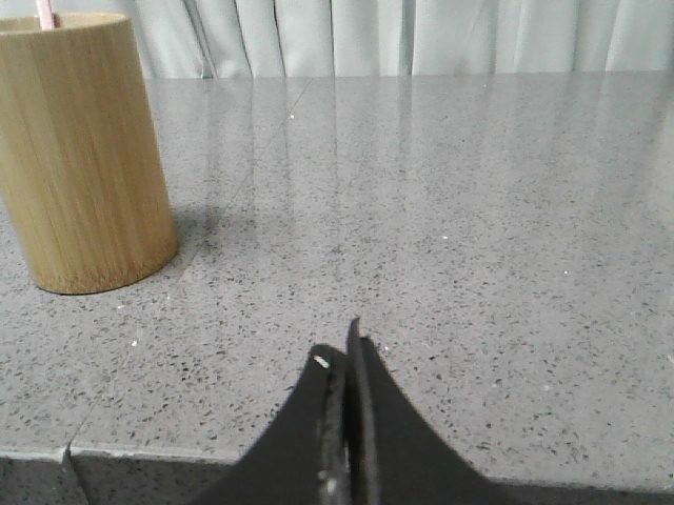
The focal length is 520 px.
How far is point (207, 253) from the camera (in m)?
0.31
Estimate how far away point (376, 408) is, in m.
0.08
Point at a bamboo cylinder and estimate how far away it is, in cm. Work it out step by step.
Location: (82, 186)
Opposite edges: (49, 31), (104, 289)
Apparent span = √((104 - 49)² + (289 - 31)²) = 264 px
Real span ≈ 12.7 cm
Distance = focal length × real span / apparent span = 520 × 12.7 / 264 = 25.0 cm
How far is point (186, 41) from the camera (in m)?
0.73
